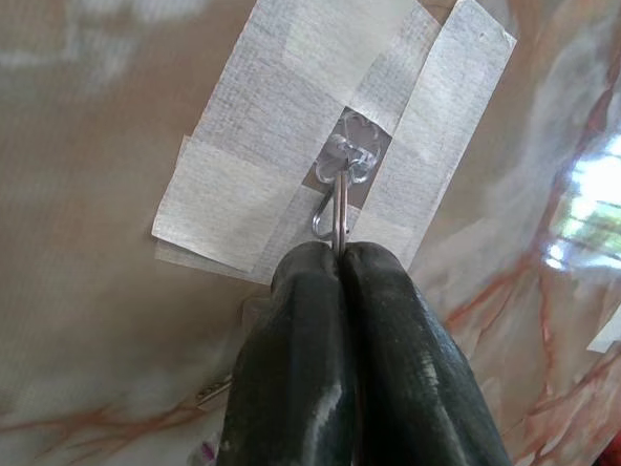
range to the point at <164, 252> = 102 mm
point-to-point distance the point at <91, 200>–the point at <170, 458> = 85 mm
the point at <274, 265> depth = 119 mm
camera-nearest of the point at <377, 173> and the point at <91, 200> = The point at <91, 200>
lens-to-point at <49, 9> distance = 75 mm
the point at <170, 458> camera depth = 129 mm
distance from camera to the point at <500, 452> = 54 mm
